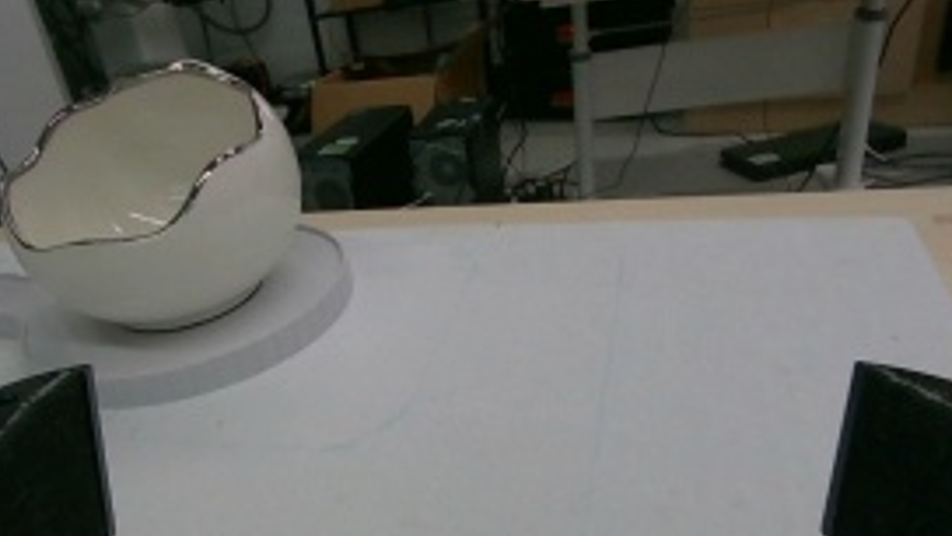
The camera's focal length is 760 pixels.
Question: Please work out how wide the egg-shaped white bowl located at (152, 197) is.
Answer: 127 mm

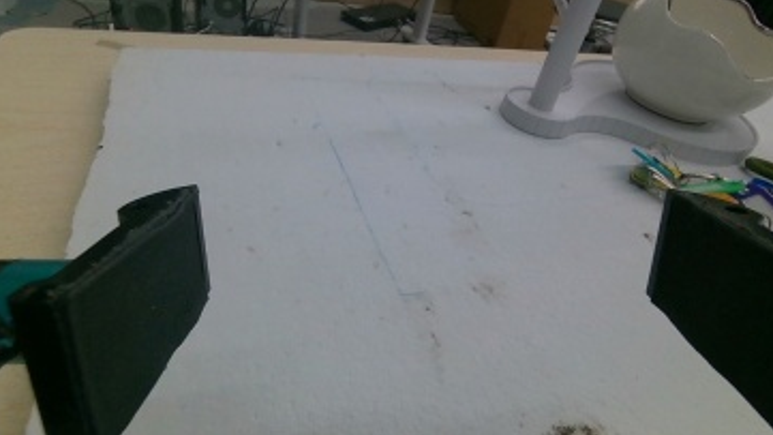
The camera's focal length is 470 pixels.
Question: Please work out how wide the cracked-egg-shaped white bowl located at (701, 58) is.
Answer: 122 mm

